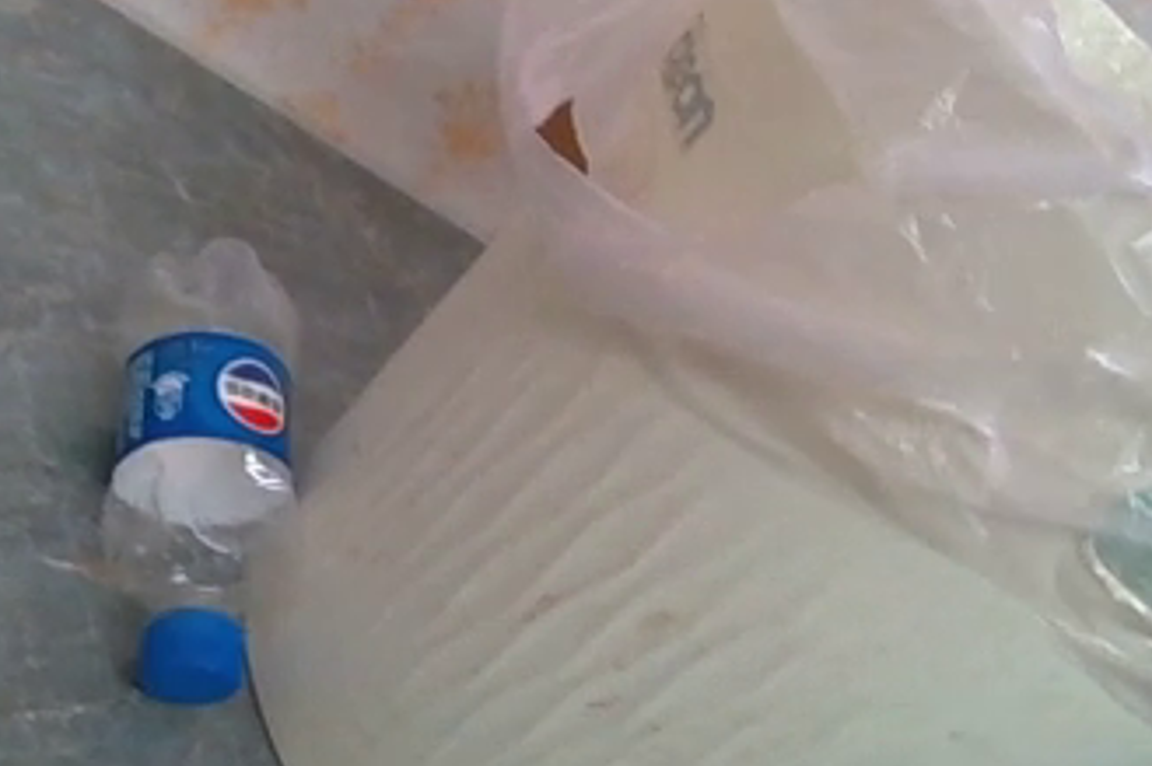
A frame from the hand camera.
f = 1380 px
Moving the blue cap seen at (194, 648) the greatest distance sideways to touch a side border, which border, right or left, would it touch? right
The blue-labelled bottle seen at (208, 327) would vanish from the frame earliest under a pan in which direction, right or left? right
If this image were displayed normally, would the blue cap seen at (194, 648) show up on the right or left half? left
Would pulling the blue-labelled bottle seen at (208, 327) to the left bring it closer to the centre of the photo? no
